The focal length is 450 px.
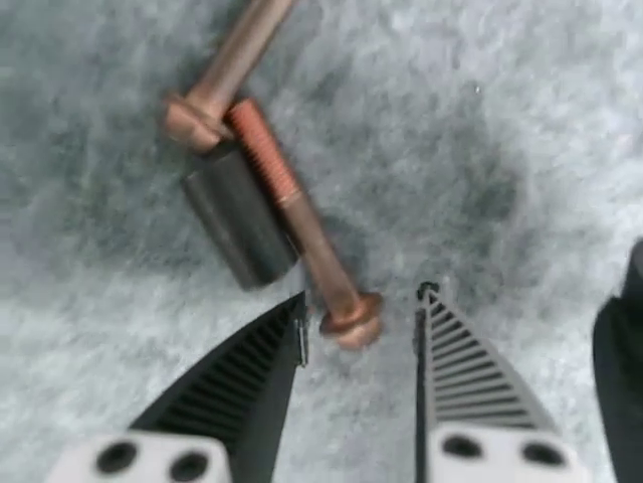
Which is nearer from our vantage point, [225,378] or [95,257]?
[225,378]

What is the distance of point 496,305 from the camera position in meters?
0.147

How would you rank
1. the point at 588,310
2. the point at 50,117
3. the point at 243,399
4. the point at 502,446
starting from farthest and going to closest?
the point at 588,310 > the point at 50,117 > the point at 243,399 > the point at 502,446

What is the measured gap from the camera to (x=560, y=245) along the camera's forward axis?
0.147 m

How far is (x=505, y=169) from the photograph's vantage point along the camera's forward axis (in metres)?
0.139

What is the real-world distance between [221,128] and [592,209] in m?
0.118

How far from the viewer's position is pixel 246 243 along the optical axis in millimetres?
115

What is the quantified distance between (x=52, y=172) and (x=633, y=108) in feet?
0.560

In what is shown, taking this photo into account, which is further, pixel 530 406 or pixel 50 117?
pixel 50 117

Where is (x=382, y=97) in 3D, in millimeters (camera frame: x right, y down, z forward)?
(17, -41, 128)

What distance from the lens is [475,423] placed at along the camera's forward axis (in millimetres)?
77

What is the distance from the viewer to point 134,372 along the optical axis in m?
0.131

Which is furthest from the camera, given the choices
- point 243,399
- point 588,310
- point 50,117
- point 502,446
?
point 588,310

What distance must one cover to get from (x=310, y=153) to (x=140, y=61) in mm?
50

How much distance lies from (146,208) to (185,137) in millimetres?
25

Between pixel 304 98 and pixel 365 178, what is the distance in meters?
0.028

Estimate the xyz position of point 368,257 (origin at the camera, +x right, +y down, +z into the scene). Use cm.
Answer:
(1.4, 0.4, 13.6)

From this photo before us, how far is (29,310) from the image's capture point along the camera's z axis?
12.2 centimetres

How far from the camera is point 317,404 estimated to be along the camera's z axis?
0.143 m

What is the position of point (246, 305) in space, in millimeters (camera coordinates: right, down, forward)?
(-22, 18, 133)

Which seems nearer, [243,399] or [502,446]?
[502,446]

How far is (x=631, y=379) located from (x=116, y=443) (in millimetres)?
102

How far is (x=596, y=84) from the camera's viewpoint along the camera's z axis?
0.453ft
